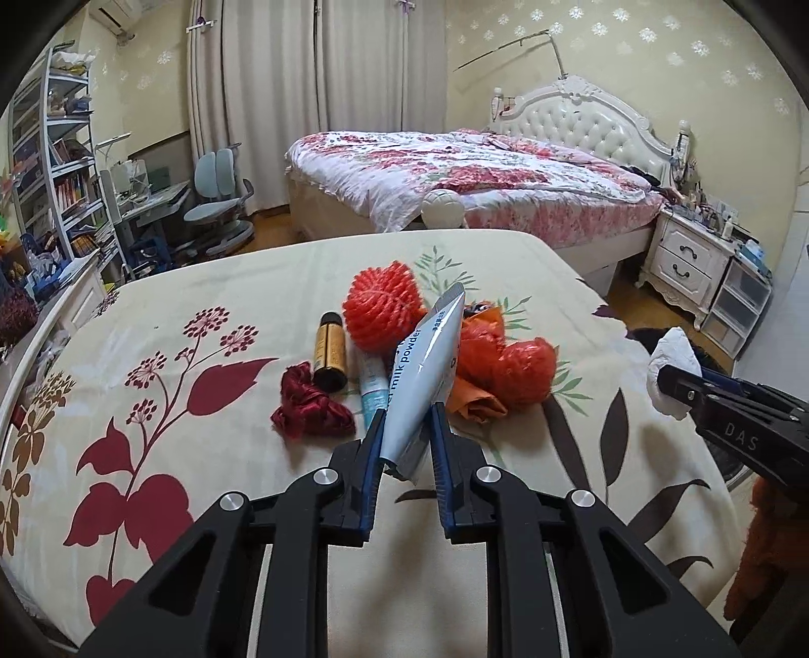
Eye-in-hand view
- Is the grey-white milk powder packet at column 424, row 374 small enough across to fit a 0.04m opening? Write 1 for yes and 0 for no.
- 1
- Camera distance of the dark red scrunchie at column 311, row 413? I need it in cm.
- Approximately 17.5cm.
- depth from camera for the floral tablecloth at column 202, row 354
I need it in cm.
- Close to 24.4cm.
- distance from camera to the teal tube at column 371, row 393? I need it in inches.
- I'd say 7.9in.
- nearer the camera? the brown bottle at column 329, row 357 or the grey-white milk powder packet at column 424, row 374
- The grey-white milk powder packet, by the look of it.
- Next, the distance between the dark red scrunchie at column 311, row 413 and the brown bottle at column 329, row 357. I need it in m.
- Around 0.045m.
